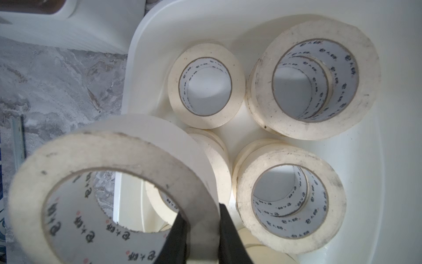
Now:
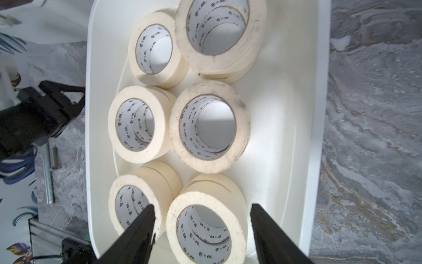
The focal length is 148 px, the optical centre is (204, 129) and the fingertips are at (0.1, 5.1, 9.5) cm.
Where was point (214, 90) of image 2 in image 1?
[304, 162]
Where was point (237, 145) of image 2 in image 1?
[328, 227]
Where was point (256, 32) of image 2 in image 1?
[364, 107]
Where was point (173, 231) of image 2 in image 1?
out of view
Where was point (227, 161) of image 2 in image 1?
[314, 243]
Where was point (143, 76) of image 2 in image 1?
[185, 113]
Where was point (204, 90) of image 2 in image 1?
[290, 159]
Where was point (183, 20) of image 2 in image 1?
[268, 72]
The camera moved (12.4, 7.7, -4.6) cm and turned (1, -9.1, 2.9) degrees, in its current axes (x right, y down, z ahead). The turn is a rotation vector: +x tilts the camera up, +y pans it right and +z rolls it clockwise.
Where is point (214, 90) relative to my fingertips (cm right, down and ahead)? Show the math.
Same point in image 1: (304, 162)
Lens distortion: small
With the camera's turn undone = (304, 162) rotated by (-1, 9.1, -2.9) degrees = (345, 163)
Shift in x = 345 - 214 = 131 px
Pixels from centre = 345 - 204 = 141 px
Depth = (focal length * move right - pixels from centre * move ahead) / shift = (148 * 12.4 - 141 * (-4.6)) / 131 = (1835.2 - (-648.6)) / 131 = 2483.8 / 131 = 19.0 cm
Right of the camera ~ 1.3 cm
Down from the camera ~ -4.6 cm
From the fingertips = (right, down, depth) - fingertips = (1.3, -4.6, 19.0) - (0.1, 5.1, 9.5) = (1.2, -9.7, 9.5) cm
Between the fingers? no
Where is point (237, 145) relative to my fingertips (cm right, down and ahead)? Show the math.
Same point in image 1: (328, 227)
Lens distortion: small
With the camera's turn undone = (328, 227) rotated by (-1, 9.1, -2.9) degrees = (383, 240)
Shift in x = 383 - 237 = 146 px
Pixels from centre = 383 - 204 = 179 px
Depth = (focal length * move right - pixels from centre * move ahead) / shift = (148 * 12.4 - 179 * (-4.6)) / 146 = (1835.2 - (-823.4)) / 146 = 2658.6 / 146 = 18.2 cm
Right of the camera = (x - centre x) * depth / focal length = (237 - 204) * 18.2 / 148 = 4.1 cm
Down from the camera = (y - centre y) * depth / focal length = (145 - 129) * 18.2 / 148 = 2.0 cm
From the fingertips = (right, down, depth) - fingertips = (4.1, 2.0, 18.2) - (0.1, 5.1, 9.5) = (4.0, -3.1, 8.7) cm
Between the fingers? no
